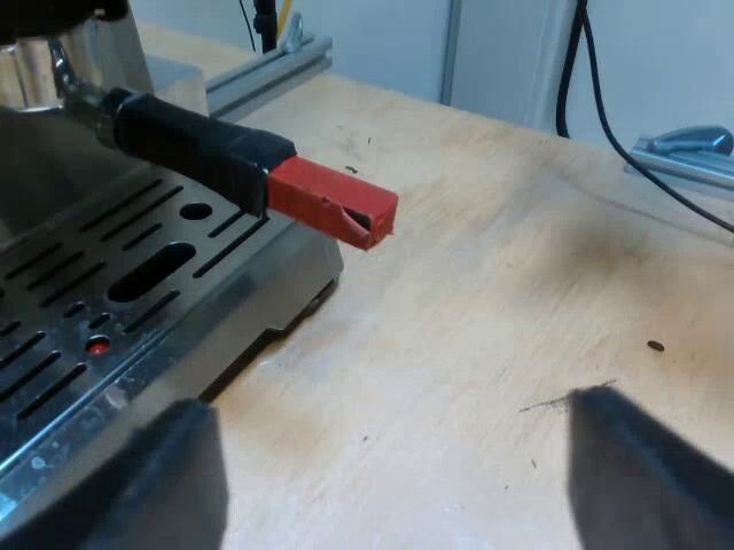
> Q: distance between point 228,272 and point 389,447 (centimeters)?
about 12.4 centimeters
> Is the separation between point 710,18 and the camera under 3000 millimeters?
yes
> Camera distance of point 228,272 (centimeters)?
about 36.8 centimeters
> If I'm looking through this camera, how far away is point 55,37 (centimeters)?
about 27.2 centimeters
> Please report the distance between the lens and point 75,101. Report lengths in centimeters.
about 28.6 centimeters
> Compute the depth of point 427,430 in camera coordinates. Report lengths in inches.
about 14.3 inches
